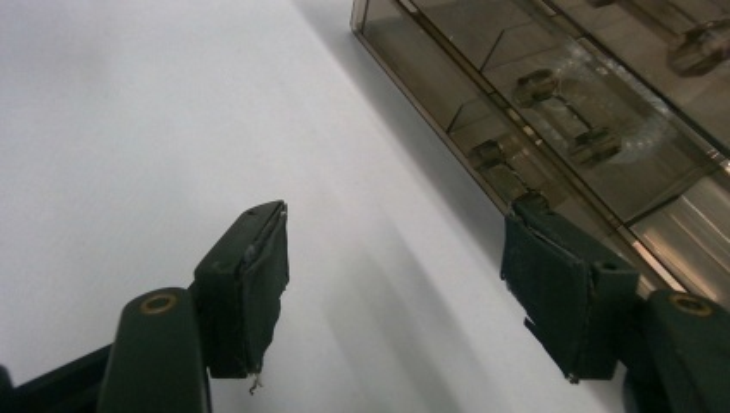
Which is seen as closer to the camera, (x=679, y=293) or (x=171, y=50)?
(x=679, y=293)

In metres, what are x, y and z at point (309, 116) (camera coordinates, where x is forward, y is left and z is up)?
(0.167, 0.025, 0.040)

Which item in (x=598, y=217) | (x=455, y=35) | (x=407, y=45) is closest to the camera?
(x=598, y=217)

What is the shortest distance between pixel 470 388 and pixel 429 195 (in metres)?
0.073

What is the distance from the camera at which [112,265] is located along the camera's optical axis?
0.408 feet

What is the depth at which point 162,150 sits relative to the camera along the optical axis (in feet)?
0.485

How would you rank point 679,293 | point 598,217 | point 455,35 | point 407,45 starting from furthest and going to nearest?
1. point 407,45
2. point 455,35
3. point 598,217
4. point 679,293

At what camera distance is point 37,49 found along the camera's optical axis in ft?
0.533

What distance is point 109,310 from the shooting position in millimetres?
118

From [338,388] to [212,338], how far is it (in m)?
0.062

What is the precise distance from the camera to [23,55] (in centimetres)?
16.0

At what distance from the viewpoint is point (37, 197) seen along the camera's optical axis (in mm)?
132

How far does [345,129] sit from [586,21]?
97mm

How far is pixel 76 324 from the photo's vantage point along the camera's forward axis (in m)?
0.114

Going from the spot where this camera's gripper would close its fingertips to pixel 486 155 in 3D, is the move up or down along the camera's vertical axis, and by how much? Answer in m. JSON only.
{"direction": "up", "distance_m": 0.026}

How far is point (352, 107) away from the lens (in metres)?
0.173

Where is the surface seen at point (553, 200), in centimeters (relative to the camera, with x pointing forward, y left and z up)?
(13.3, -6.7, 0.2)

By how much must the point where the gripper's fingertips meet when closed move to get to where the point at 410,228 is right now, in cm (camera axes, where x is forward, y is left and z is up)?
(3.6, -0.9, -0.2)

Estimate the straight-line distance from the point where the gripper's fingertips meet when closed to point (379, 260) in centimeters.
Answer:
3.1

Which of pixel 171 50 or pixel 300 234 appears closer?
pixel 300 234

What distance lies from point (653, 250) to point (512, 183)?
0.049 metres

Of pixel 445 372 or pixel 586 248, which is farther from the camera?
pixel 445 372

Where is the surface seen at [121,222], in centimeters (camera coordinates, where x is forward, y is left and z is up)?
(13.2, 8.6, -0.6)

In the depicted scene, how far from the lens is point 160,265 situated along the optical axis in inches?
4.99

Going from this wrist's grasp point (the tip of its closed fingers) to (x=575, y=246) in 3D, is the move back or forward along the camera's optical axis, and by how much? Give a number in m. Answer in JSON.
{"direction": "back", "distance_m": 0.040}

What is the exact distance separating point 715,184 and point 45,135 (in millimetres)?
218
